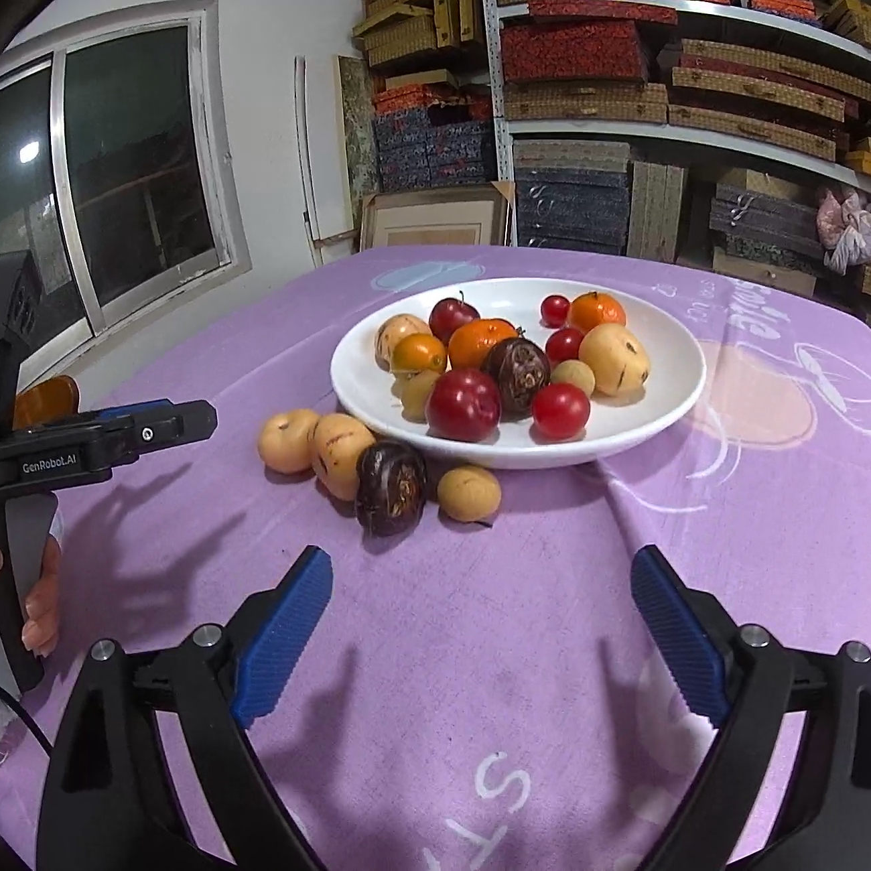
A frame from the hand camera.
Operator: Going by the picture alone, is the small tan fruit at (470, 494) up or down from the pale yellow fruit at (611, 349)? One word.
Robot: down
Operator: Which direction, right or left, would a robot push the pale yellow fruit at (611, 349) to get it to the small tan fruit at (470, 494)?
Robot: left
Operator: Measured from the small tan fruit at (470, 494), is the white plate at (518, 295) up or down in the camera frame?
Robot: up
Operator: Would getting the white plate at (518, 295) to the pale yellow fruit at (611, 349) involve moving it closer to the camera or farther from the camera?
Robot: closer
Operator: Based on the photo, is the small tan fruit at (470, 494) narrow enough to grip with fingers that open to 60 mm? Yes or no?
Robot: yes
